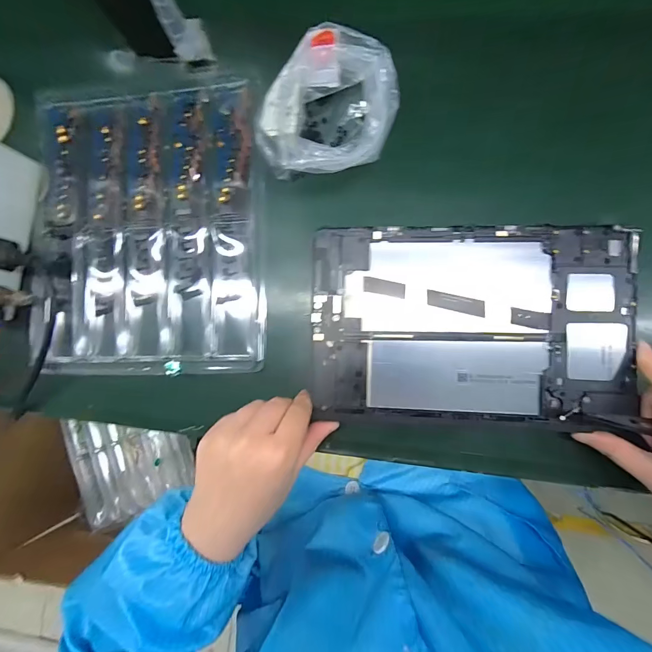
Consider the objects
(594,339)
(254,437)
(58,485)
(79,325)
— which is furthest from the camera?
(58,485)

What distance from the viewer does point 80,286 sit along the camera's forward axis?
12.91 inches

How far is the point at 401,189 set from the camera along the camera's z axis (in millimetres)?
682

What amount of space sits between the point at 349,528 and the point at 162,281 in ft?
0.98

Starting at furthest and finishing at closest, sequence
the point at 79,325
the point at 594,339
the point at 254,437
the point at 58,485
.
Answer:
the point at 58,485, the point at 79,325, the point at 594,339, the point at 254,437

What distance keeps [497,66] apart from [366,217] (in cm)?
30.7

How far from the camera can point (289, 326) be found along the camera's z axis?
316 mm

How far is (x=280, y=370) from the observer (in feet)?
1.04

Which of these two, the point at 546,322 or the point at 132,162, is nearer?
the point at 546,322

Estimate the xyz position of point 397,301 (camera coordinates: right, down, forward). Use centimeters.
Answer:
(5.8, -1.9, 28.1)

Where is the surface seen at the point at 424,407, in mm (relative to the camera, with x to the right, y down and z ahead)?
(79, 66, 280)

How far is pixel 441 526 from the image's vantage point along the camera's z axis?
0.34 meters

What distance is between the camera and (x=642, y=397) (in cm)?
25.8

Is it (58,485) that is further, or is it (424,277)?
(58,485)

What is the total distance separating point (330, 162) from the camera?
27.7cm

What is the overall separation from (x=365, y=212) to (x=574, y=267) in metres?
0.44

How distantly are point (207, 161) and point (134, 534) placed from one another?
0.31m

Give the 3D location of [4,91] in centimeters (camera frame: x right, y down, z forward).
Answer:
(-32.3, -23.5, 35.1)

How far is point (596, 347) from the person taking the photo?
263 mm

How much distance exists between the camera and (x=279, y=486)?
0.24m

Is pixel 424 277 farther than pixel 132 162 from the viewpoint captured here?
No

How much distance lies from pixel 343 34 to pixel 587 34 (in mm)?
439

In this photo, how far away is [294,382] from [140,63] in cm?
33.5
